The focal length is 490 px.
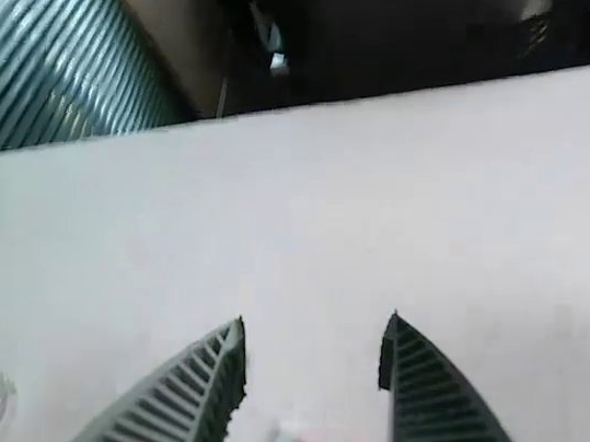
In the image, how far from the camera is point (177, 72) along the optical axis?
1157 millimetres

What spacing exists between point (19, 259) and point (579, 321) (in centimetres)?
44.5

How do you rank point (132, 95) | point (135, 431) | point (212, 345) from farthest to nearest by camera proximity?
1. point (132, 95)
2. point (212, 345)
3. point (135, 431)

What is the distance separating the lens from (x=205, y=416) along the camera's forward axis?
95 millimetres

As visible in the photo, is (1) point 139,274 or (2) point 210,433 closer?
(2) point 210,433

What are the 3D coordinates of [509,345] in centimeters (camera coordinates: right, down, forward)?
(13.1, 7.6, 30.6)

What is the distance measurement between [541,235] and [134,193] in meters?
0.341

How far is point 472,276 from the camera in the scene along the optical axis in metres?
0.339

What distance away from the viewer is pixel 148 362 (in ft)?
1.147

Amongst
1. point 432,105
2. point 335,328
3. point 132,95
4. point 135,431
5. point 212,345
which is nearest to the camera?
point 135,431

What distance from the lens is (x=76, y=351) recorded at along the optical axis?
36.8 centimetres

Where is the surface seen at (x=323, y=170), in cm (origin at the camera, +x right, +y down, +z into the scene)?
(2.4, -4.4, 42.8)

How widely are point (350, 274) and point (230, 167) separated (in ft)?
0.537

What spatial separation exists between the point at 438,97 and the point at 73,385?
0.382m

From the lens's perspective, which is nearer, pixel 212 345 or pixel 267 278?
pixel 212 345

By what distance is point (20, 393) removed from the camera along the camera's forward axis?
356mm

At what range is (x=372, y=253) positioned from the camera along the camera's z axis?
0.366 metres

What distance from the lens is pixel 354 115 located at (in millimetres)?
461

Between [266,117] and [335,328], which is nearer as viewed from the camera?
[335,328]

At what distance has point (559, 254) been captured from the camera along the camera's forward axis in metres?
0.336

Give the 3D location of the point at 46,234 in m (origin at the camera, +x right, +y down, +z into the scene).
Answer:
(-0.231, 0.013, 0.452)

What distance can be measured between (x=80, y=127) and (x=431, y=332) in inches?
29.71

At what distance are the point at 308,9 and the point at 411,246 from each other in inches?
14.84
